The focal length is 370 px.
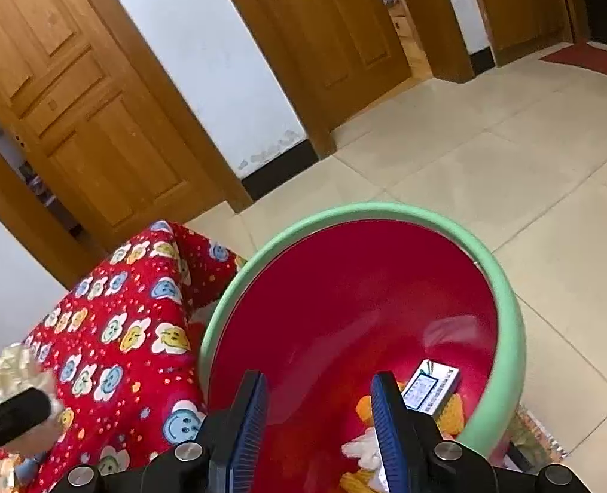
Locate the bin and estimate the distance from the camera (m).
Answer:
(508, 331), 0.158 m

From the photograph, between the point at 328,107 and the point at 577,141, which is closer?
the point at 577,141

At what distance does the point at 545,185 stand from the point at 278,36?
113.8 centimetres

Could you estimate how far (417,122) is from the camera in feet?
5.098

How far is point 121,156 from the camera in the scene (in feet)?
5.247

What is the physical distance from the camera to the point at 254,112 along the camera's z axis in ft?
4.811

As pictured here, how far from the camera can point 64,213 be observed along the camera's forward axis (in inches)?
71.01

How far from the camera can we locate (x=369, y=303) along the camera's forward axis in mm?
353

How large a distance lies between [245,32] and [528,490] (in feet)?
5.101

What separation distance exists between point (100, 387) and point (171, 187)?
1604mm

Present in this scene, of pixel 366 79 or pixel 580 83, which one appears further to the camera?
pixel 366 79

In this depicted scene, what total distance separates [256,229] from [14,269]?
3.938 ft

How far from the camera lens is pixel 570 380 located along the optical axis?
1.756ft

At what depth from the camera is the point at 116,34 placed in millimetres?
1110

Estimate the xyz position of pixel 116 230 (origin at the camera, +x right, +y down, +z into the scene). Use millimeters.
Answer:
(-1012, -104, 1818)

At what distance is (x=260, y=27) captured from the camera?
129.4 cm

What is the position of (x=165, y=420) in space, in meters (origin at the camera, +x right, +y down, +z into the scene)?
(-0.089, 0.107, 0.203)

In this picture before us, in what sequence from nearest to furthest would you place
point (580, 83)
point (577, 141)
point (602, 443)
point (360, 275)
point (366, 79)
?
point (360, 275) → point (602, 443) → point (577, 141) → point (580, 83) → point (366, 79)
